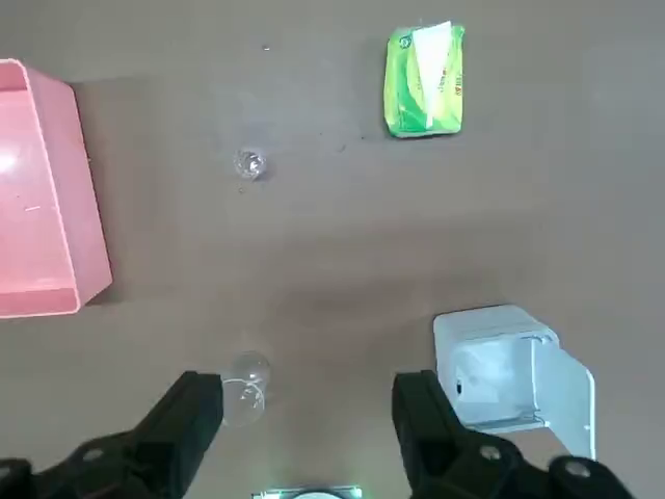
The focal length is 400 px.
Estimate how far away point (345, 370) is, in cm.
67.3
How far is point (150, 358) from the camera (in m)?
0.666
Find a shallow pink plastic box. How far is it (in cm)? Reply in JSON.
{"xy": [54, 259], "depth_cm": 62.6}
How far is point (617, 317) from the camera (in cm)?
65.5
